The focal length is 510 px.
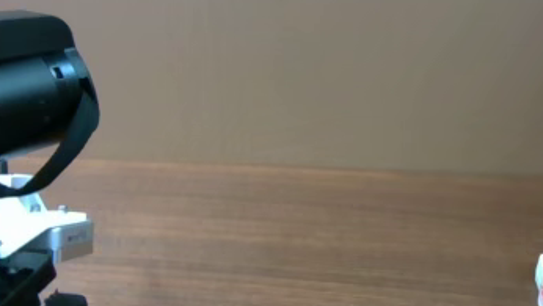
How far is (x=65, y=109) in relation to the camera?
262mm

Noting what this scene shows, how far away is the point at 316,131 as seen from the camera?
25.04 inches

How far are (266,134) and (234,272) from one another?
0.792 ft

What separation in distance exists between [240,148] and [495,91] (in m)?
0.321

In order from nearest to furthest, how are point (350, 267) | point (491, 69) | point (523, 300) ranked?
point (523, 300), point (350, 267), point (491, 69)

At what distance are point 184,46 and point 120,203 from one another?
0.649 ft

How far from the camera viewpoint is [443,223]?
500mm

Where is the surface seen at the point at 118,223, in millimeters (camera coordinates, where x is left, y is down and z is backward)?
(154, 73, -546)

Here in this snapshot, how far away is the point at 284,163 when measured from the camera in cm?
66.3

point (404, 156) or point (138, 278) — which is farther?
point (404, 156)

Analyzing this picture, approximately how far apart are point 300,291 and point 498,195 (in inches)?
10.82

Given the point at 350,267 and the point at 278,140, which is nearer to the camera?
the point at 350,267

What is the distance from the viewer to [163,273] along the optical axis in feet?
1.496

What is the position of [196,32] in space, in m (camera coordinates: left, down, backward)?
(0.084, -0.140, -0.624)

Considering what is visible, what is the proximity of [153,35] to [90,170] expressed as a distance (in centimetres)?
19.1

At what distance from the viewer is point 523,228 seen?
47.8 cm

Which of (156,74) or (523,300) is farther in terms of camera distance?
(156,74)

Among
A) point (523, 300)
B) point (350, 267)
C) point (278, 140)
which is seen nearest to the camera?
point (523, 300)

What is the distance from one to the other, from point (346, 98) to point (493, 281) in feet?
0.944

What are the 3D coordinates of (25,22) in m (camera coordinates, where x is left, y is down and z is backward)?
(0.110, -0.059, -0.254)

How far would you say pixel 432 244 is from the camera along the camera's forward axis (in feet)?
1.522

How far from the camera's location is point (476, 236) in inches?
18.60

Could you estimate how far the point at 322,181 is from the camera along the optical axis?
61.2 cm
